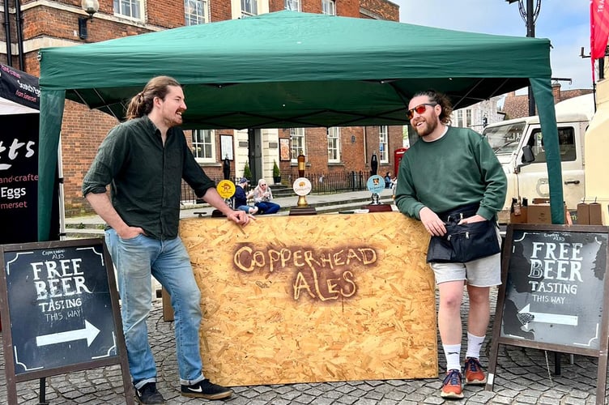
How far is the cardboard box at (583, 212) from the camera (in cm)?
468.0
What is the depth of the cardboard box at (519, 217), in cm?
453.9
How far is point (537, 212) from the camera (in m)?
4.527
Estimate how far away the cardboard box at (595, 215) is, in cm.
462.9
